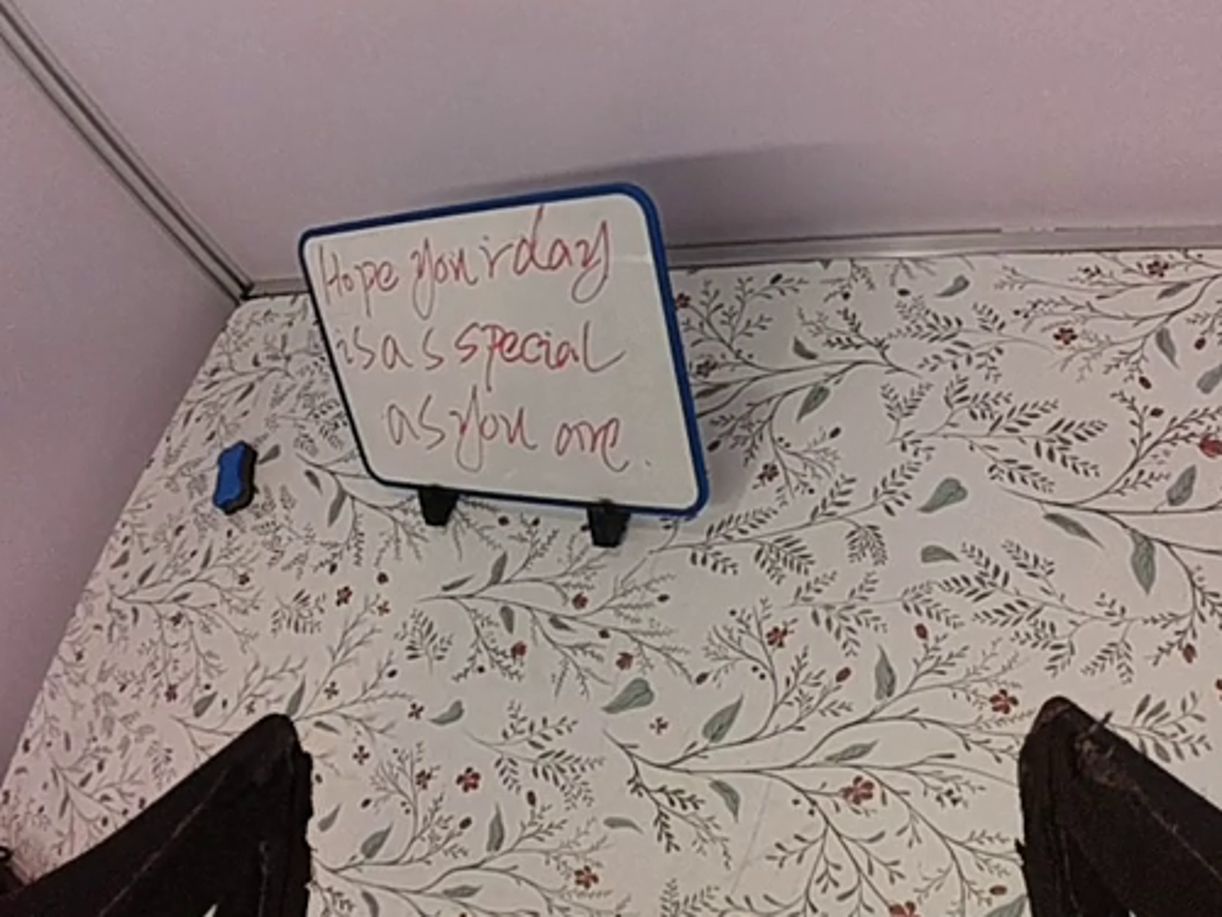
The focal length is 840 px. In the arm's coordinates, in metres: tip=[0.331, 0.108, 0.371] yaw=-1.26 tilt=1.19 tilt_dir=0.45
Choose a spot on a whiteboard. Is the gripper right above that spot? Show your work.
Whiteboard: at (499, 336)
Spot straight below the gripper: (918, 883)
Error right in the picture ≈ -0.193 m
Error up in the picture ≈ 0.331 m
Picture right, in the arm's axes = (cos(yaw), sin(yaw)) = (cos(-1.26), sin(-1.26)) = (0.306, -0.952)
Picture up, in the arm's axes = (-sin(yaw), cos(yaw)) = (0.952, 0.306)
Move = error right × picture right + error up × picture up = -0.193 × (0.306, -0.952) + 0.331 × (0.952, 0.306) = (0.256, 0.285) m
Goal = tip + move = (0.331, 0.108) + (0.256, 0.285) = (0.587, 0.393) m
Length of the move = √(0.256² + 0.285²) = 0.383 m
Lined up (within 0.02 m)? 0.383 ≥ 0.02, so no
